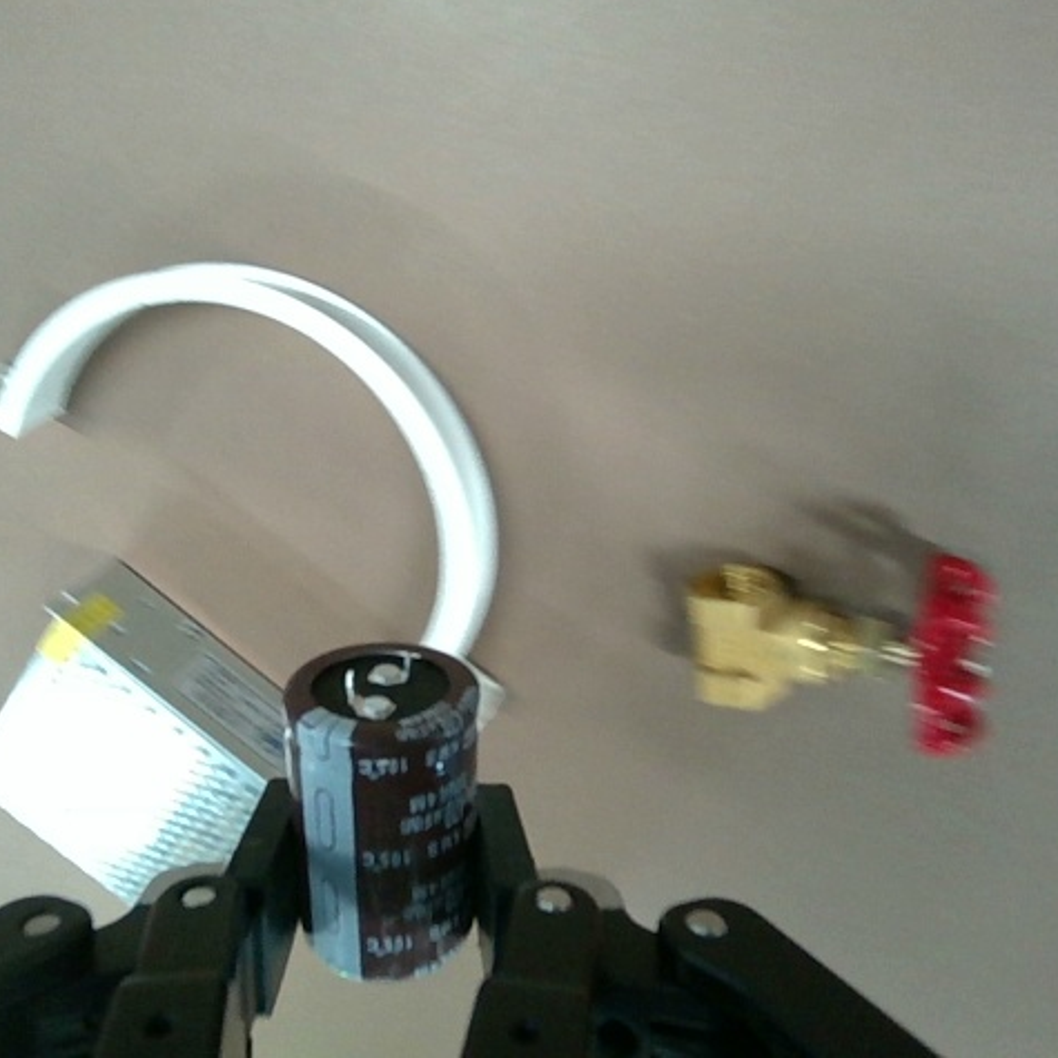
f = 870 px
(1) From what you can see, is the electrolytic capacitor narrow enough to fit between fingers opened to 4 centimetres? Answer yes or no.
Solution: Yes.
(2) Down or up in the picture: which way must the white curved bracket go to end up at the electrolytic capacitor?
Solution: down
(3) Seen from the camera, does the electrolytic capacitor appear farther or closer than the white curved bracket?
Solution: closer
